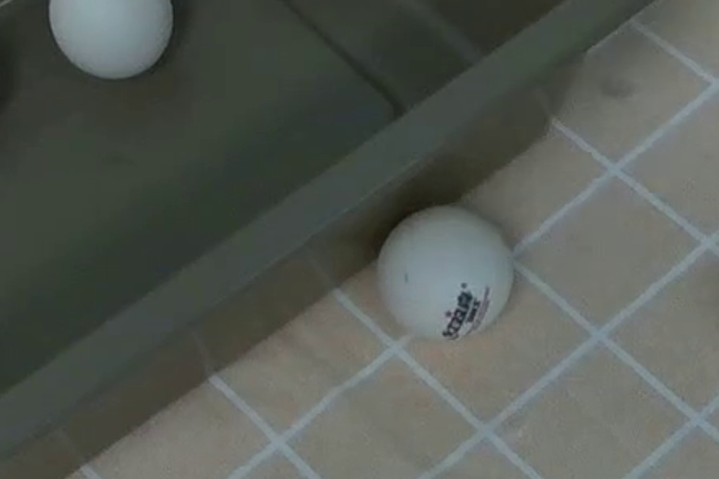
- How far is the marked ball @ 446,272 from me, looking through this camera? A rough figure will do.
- 17 in
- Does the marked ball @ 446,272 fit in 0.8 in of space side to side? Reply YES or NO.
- NO
